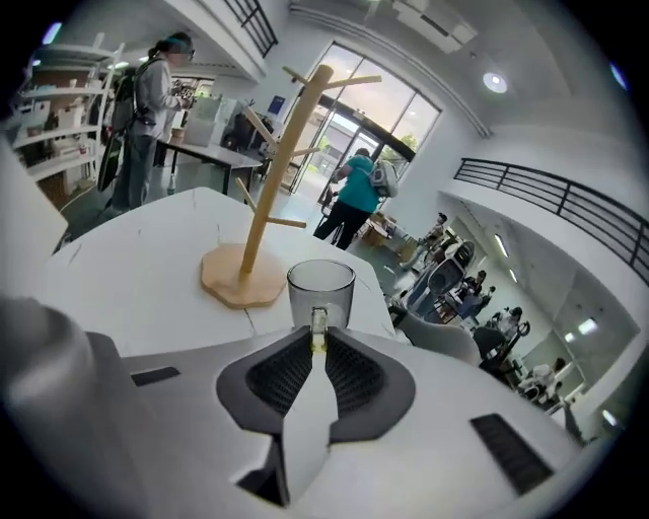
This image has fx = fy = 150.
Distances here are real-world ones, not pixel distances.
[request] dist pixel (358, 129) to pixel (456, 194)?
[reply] Approximately 3.066 m.
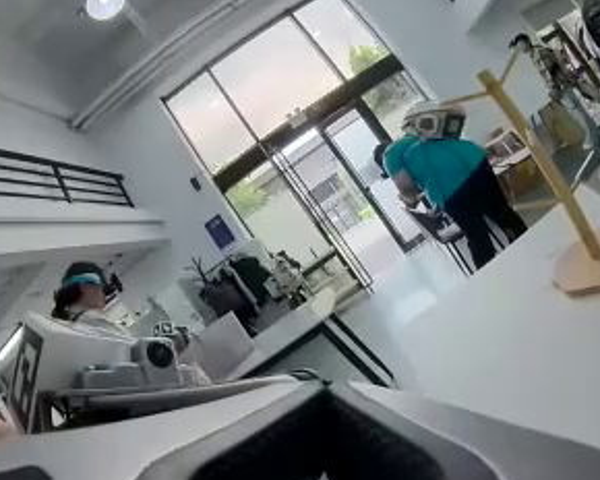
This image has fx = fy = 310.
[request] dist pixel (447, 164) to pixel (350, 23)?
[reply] Approximately 3.841 m.
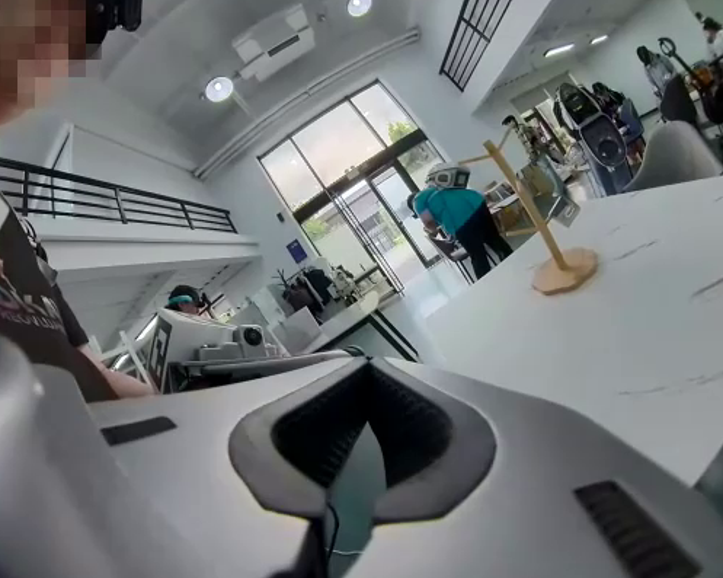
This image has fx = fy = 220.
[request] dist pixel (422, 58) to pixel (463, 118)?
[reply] Approximately 1.822 m.
